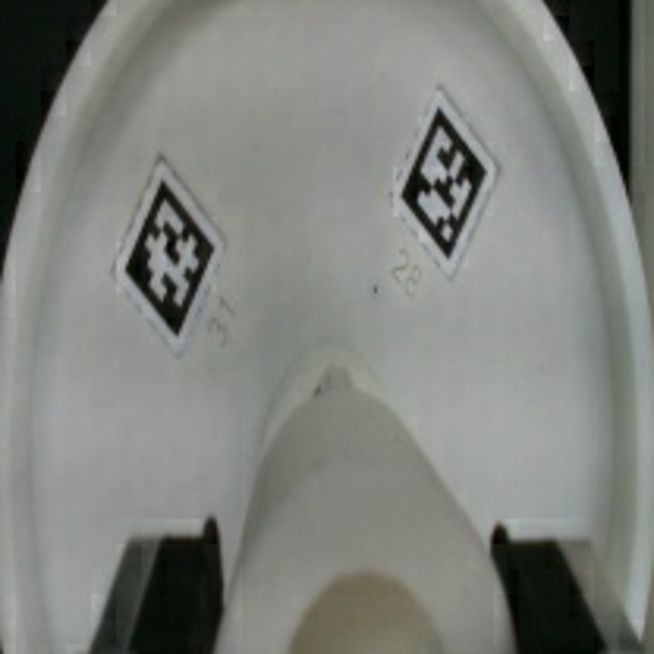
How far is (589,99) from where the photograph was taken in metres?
0.152

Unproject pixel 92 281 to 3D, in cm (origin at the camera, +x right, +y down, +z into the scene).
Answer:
(-7.4, -0.8, 15.7)

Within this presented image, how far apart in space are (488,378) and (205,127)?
103mm

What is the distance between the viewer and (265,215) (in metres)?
0.159

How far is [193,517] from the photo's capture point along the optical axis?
16.3 cm

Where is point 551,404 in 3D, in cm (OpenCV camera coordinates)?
(7.5, 1.4, 16.7)

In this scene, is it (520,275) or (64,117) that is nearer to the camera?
(64,117)

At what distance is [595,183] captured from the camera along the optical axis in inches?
6.13

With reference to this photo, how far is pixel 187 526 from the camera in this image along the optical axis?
6.42 inches

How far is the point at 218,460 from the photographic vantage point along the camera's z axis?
16.3cm

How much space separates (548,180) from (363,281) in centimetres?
6.3

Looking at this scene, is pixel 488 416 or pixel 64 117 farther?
pixel 488 416

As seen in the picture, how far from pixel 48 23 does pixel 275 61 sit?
0.233 feet

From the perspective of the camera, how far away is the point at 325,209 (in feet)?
0.527

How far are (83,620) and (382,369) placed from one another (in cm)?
10.8

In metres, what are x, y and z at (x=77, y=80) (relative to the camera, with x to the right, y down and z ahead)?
(-0.072, -0.040, 0.143)

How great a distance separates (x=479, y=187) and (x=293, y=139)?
6.1cm

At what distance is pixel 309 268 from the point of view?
16.1 cm

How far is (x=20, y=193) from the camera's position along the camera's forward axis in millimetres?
157

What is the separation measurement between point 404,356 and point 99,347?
0.323ft
